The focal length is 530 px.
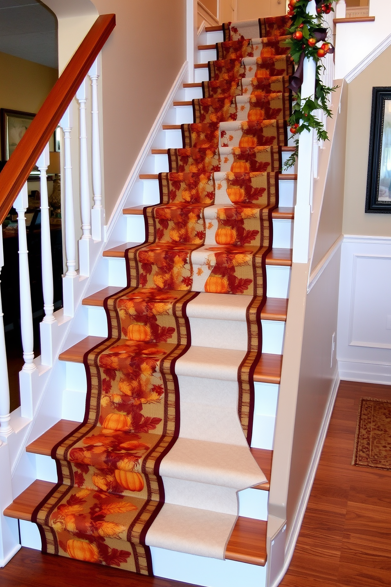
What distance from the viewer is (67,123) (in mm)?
2246

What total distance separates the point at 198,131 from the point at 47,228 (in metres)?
1.66

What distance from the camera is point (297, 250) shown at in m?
2.12

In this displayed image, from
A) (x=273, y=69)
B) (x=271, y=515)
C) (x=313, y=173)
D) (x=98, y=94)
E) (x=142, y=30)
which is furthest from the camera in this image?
(x=273, y=69)

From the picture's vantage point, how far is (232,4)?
6218 millimetres

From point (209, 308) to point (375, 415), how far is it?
150cm

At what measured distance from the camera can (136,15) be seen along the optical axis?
300cm

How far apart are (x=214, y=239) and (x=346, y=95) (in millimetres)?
1390

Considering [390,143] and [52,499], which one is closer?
[52,499]

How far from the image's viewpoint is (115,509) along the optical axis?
1.90 metres

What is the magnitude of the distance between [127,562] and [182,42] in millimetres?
3396

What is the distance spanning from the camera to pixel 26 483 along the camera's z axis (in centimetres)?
205

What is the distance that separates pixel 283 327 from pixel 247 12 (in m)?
5.83

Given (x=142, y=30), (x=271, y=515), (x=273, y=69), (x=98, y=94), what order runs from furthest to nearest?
(x=273, y=69) > (x=142, y=30) > (x=98, y=94) > (x=271, y=515)

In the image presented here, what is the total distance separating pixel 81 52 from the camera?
2.35 metres

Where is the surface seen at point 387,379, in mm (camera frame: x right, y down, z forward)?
(1327, 595, 3693)

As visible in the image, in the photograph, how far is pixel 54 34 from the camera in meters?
5.26

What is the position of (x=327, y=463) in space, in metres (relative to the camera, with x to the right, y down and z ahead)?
(0.65, 0.84, 2.64)

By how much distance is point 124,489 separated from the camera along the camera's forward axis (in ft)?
6.48

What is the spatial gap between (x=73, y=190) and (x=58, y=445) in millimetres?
1255

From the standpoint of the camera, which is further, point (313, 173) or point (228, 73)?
point (228, 73)

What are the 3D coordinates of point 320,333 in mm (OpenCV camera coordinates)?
(632, 204, 2699)

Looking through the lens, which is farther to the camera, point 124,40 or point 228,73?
point 228,73
